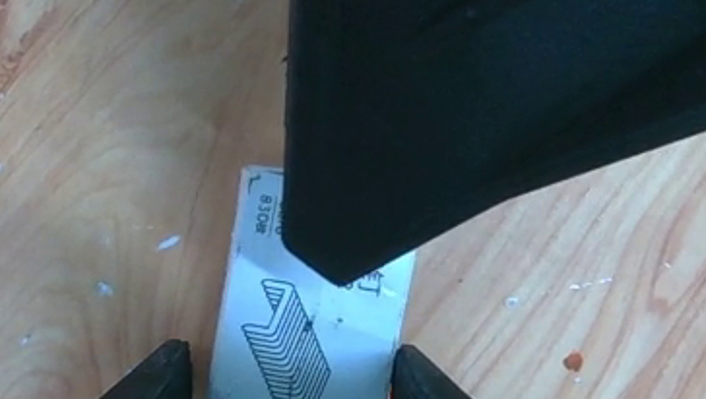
1. Quick one: depth of point (705, 260)?
(A) 8.3 centimetres
(B) 16.9 centimetres
B
2. Please tell me the depth of point (66, 314) as seen from the camera.
(A) 29.1 centimetres
(B) 14.5 centimetres
B
3. What's the depth of point (158, 227) in this frame?
(A) 9.1 centimetres
(B) 24.2 centimetres
(C) 39.6 centimetres
(D) 14.8 centimetres
D
4. which is nearer, point (689, 250) or point (255, 287)
(A) point (689, 250)
(B) point (255, 287)
B
